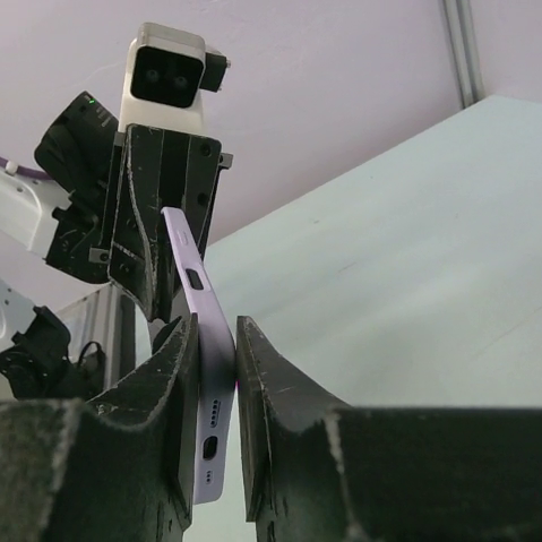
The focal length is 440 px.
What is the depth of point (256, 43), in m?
0.690
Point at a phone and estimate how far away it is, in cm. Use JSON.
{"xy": [218, 375], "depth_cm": 13.8}
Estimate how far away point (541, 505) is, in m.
0.030
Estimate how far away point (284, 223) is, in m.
0.729
